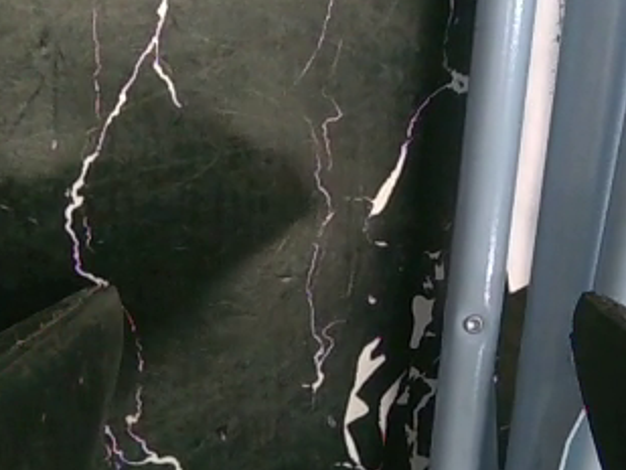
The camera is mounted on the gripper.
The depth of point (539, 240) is seven inches.
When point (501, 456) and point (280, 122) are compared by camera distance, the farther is point (501, 456).
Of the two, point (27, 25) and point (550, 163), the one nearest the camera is point (27, 25).
